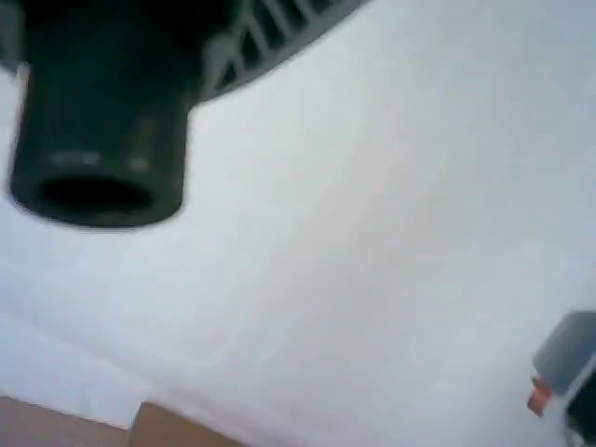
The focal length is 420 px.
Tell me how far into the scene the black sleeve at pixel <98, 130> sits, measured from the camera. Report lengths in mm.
58 mm or so.

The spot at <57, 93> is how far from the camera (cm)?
Looks like 5.8 cm.

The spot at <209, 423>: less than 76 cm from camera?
yes

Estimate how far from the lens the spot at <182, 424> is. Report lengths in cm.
About 31.0 cm from the camera.

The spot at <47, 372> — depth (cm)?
That's 30.9 cm.

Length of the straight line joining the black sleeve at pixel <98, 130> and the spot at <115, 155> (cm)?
Best guess: 0.4 cm.

